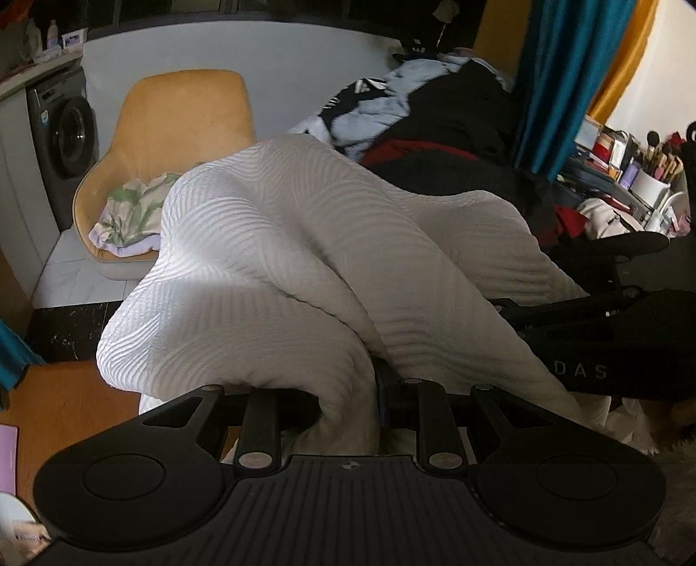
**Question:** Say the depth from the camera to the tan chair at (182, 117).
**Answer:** 0.824 m

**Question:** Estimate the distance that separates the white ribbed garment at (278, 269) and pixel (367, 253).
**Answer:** 0.033 m

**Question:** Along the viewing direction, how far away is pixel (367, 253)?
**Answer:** 0.114 m

